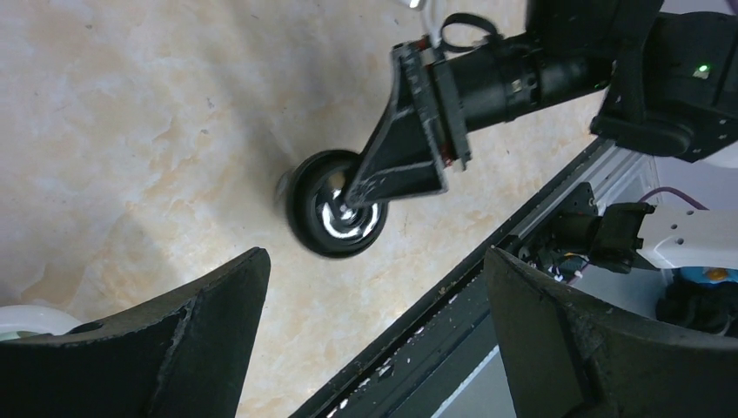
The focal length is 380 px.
How much distance lies between pixel [118, 46] and the coffee @ [335, 218], point to point?
1) 0.222 meters 2) 0.361 meters 3) 0.136 meters
1
Where along the depth axis is the coffee @ [335, 218], counting from the camera?
1) 0.512 meters 2) 0.288 meters
2
What's the z-distance of pixel [438, 248] from the camera?
1) 0.484 meters 2) 0.152 meters 3) 0.272 meters
1
How far is pixel [171, 260] from where the picture was taken?
1) 0.649 meters 2) 0.169 meters 3) 0.331 meters 4) 1.271 meters
3
